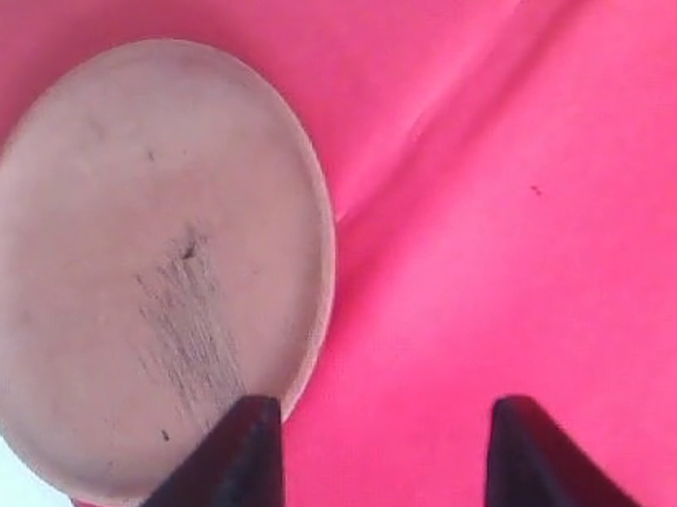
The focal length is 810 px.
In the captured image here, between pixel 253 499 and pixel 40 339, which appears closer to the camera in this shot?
pixel 253 499

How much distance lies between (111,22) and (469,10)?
13.8 cm

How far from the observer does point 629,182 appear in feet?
0.68

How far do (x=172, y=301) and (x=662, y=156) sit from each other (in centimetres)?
15.8

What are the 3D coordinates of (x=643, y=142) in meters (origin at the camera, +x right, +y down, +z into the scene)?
(0.079, -0.029, 0.207)

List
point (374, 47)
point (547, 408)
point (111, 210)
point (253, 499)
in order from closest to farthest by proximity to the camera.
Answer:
point (253, 499) < point (547, 408) < point (374, 47) < point (111, 210)

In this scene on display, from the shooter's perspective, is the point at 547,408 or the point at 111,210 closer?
the point at 547,408

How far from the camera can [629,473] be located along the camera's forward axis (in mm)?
202

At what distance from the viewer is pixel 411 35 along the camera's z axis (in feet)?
0.79

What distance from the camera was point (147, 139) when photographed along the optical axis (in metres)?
0.28

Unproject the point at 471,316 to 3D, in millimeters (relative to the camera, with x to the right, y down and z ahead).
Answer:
(37, 17, 225)

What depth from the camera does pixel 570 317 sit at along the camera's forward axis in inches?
8.35

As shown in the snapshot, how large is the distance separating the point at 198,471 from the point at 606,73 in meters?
0.17

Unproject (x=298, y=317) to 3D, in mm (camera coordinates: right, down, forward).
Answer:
(-12, 19, 247)

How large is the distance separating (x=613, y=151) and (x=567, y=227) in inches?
0.91

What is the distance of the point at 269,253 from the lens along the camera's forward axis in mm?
255

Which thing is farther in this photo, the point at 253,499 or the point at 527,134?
the point at 527,134

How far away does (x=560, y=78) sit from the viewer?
219mm

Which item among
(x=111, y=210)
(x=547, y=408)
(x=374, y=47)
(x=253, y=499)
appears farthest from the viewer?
(x=111, y=210)

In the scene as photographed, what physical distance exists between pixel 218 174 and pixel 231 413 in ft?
0.54

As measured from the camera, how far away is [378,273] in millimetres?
240

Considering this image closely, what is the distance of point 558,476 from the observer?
0.09 metres

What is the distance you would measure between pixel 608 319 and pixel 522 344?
0.077ft
